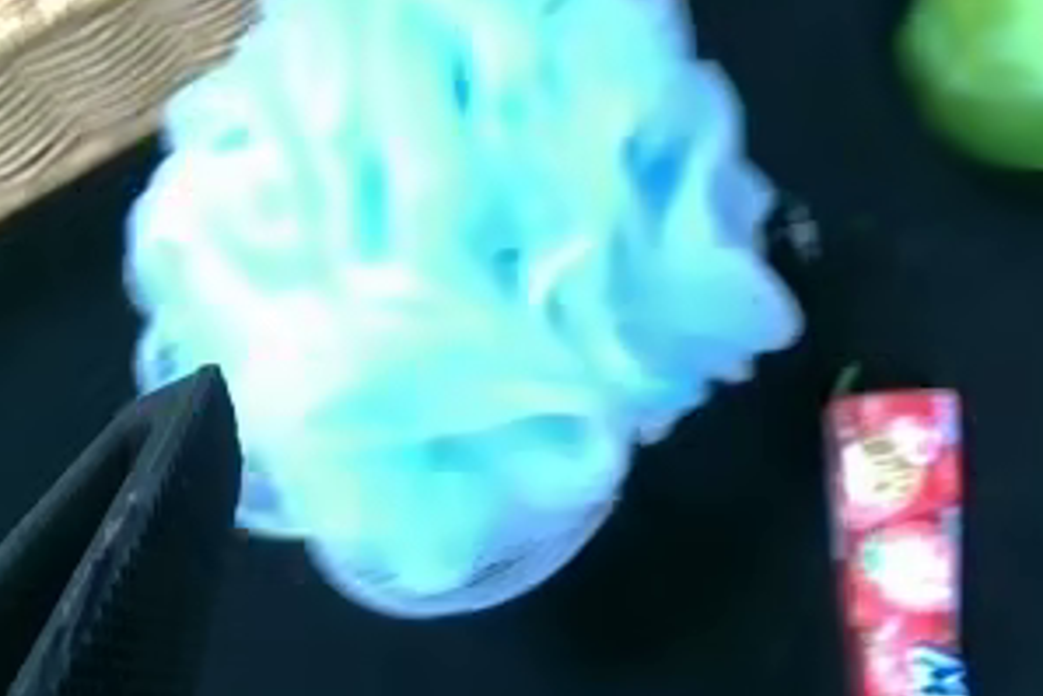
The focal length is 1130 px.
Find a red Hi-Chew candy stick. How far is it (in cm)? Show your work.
Pixel: (890, 428)
Edge pixels: (852, 674), (963, 665)
Apparent size = sqrt((963 - 852)^2 + (674 - 665)^2) = 111 px
Physical size: about 2.6 cm
Distance = focal length * physical size / apparent size = 1130 * 2.6 / 111 = 26.5 cm
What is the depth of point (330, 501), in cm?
20.3
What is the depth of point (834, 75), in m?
0.302
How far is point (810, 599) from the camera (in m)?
0.285
